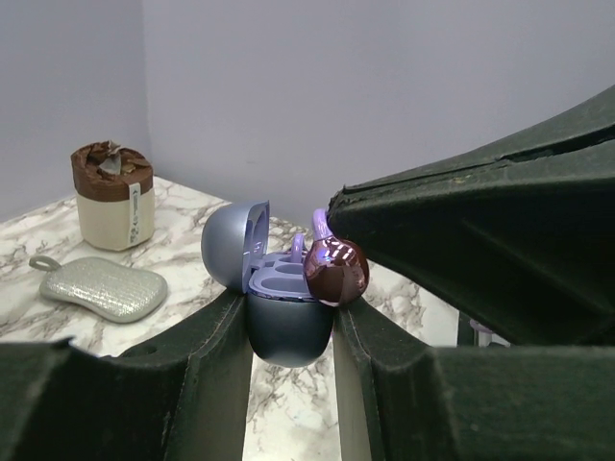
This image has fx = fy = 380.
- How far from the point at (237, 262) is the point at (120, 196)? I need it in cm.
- 48.9 cm
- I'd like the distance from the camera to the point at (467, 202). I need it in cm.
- 9.7 cm
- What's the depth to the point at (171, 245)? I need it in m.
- 0.611 m
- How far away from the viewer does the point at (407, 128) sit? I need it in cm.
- 63.1 cm
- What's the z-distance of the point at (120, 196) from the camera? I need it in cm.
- 52.5 cm
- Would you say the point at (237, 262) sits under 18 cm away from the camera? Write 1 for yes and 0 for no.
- 1
